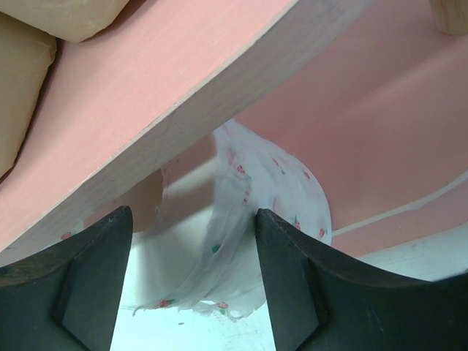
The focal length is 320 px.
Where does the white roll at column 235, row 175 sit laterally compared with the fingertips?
Right: 1.8 centimeters.

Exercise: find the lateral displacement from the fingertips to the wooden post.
Right: 14.4 centimeters.

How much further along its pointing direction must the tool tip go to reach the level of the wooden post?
9.0 centimeters.

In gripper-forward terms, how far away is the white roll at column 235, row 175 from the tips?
0.5 centimeters.

